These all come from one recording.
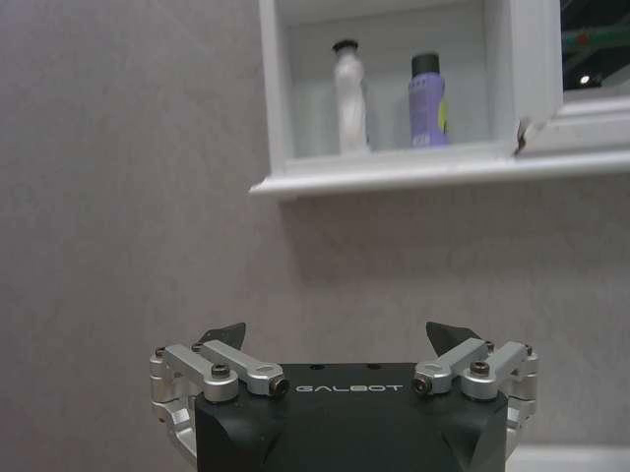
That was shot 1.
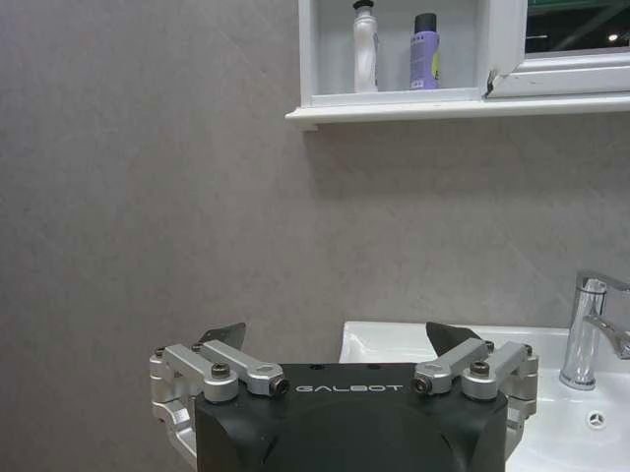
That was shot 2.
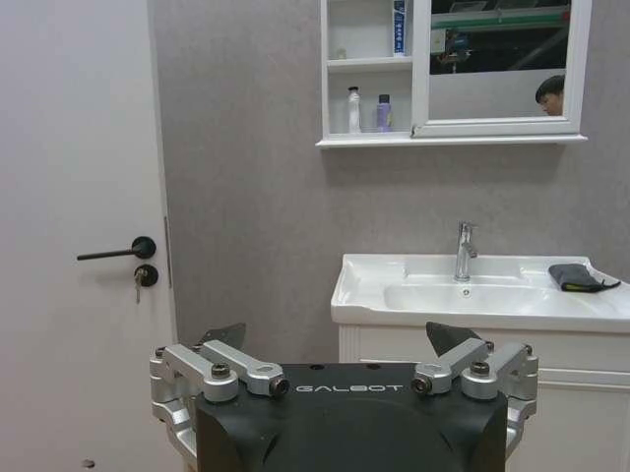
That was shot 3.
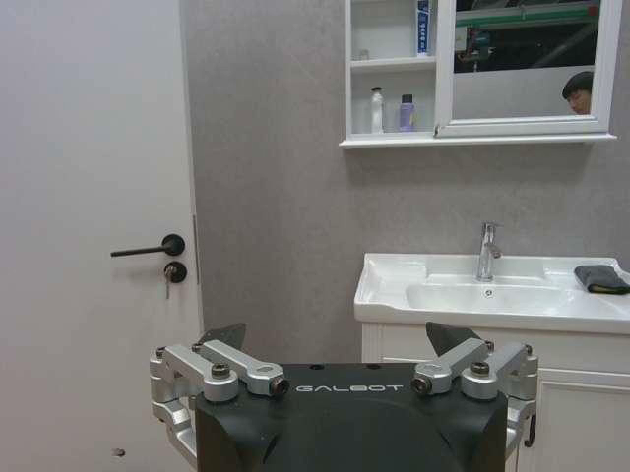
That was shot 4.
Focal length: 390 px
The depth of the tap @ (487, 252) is 1236 millimetres.
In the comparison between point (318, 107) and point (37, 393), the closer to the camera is point (37, 393).
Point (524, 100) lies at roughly 1148 millimetres from the camera.
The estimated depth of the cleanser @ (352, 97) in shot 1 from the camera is 476 millimetres.
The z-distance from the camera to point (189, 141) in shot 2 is 756 millimetres.
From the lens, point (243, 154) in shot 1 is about 572 millimetres away.
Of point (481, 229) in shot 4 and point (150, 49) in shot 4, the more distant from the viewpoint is point (481, 229) in shot 4.
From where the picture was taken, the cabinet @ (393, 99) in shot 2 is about 581 millimetres away.
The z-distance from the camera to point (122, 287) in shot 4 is 916 millimetres.
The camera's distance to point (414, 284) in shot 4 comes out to 1245 millimetres.
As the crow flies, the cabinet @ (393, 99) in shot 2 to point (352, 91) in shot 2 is 130 millimetres.
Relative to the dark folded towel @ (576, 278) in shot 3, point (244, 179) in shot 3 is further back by 259 millimetres.
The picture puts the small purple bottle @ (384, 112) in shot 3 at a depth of 1217 millimetres.
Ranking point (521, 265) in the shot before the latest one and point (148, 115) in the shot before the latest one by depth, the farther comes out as point (521, 265) in the shot before the latest one.
